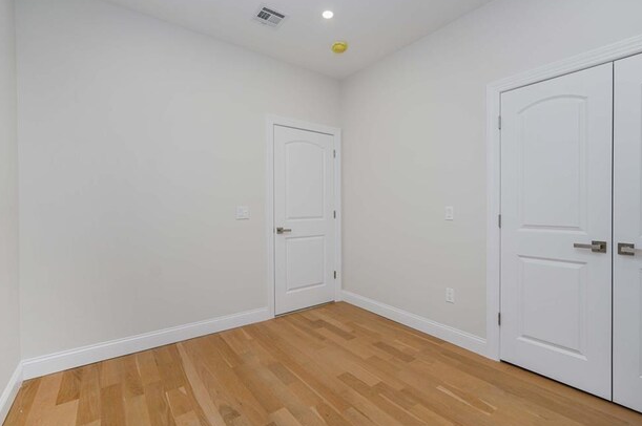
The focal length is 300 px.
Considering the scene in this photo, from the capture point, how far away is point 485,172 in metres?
2.41

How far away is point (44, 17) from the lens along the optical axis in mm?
2211

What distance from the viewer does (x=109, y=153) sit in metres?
2.47

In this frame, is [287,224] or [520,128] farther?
[287,224]

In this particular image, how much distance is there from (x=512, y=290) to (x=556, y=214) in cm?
65

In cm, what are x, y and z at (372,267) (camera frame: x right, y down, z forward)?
(61, 64, 352)

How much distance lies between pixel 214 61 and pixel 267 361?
2.82 metres

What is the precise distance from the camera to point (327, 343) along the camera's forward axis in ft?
8.88

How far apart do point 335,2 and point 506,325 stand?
2924 millimetres

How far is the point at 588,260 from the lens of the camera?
1.92 meters

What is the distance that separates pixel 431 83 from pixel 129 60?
2.69m

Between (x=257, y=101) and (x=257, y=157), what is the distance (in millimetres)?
615

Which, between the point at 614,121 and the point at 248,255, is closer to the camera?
the point at 614,121

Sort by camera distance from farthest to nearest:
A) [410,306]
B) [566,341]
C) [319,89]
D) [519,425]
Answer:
[319,89], [410,306], [566,341], [519,425]

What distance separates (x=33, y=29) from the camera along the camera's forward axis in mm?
2178

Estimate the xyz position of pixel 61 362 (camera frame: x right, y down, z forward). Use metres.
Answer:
(-1.94, 1.12, 2.29)

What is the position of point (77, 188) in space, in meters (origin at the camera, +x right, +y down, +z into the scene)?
(-1.89, -0.19, 2.34)

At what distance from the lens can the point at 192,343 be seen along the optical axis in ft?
9.00

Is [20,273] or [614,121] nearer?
[614,121]

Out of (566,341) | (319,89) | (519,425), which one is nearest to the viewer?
(519,425)

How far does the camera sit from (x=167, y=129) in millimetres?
2716

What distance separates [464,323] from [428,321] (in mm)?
372

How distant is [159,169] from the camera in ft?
8.80
